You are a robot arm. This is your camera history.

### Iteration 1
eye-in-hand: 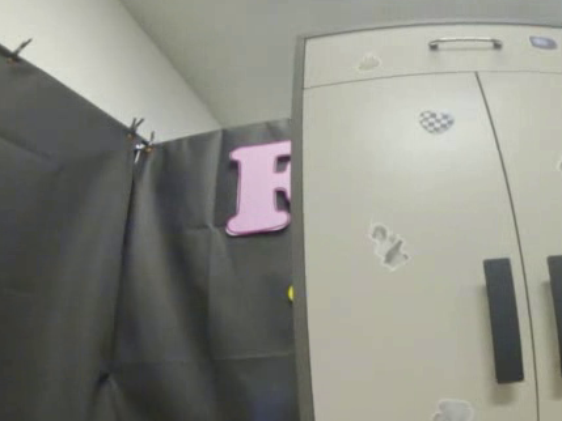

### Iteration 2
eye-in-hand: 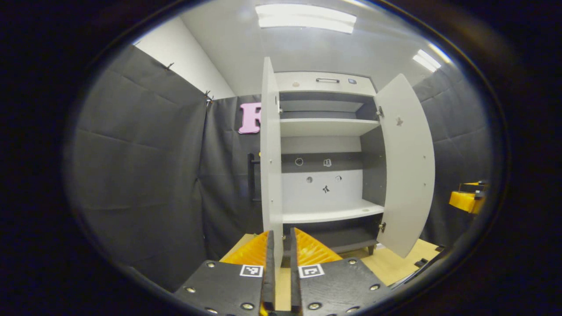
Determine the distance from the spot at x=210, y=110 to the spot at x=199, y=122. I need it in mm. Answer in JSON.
{"answer_mm": 89}
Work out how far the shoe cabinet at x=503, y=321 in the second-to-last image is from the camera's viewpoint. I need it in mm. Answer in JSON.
{"answer_mm": 385}
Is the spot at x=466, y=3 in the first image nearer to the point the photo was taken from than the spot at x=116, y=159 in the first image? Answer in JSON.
{"answer": false}
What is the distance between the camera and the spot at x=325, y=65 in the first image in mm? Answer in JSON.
{"answer_mm": 699}
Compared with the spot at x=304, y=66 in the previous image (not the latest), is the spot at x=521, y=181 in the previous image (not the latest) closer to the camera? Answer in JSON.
{"answer": true}
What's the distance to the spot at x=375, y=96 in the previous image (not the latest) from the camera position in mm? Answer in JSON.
{"answer_mm": 627}
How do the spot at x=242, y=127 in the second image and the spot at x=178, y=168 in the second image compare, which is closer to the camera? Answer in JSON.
{"answer": "spot at x=178, y=168 in the second image"}
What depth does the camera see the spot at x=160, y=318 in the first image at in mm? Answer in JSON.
{"answer_mm": 1146}
